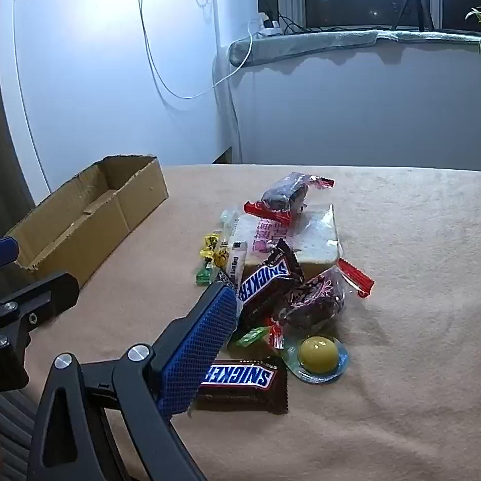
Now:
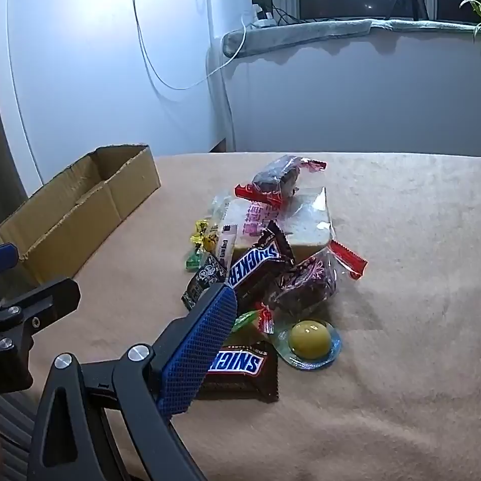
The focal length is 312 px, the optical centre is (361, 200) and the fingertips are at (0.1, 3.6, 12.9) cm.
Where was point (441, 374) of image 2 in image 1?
[444, 388]
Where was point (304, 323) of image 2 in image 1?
[313, 339]
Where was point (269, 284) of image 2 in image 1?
[278, 300]
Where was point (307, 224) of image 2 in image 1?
[315, 242]
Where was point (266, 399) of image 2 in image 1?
[276, 411]
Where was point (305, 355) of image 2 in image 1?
[314, 370]
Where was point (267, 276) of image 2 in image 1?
[277, 293]
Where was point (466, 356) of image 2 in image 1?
[468, 371]
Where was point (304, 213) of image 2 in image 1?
[312, 230]
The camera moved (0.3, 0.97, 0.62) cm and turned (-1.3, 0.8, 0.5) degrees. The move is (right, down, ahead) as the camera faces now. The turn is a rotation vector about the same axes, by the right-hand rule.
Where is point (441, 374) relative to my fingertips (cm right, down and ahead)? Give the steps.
In image 1: (444, 388)
Lens distortion: too large to triangulate
Estimated depth ≈ 17.2 cm
Right of the camera ≈ 5.1 cm
Down from the camera ≈ 11.1 cm
From the fingertips = (right, down, depth) - fingertips = (5.1, 11.1, 17.2) - (0.1, 3.6, 12.9) = (5.0, 7.5, 4.3) cm
Is that point where the fingertips would close? no
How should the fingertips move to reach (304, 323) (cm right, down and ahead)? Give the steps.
In image 1: (313, 339)
Lens distortion: too large to triangulate
Estimated depth ≈ 19.2 cm
Right of the camera ≈ -3.8 cm
Down from the camera ≈ 8.1 cm
From the fingertips = (right, down, depth) - fingertips = (-3.8, 8.1, 19.2) - (0.1, 3.6, 12.9) = (-3.9, 4.5, 6.3) cm
Is that point where the fingertips would close? no
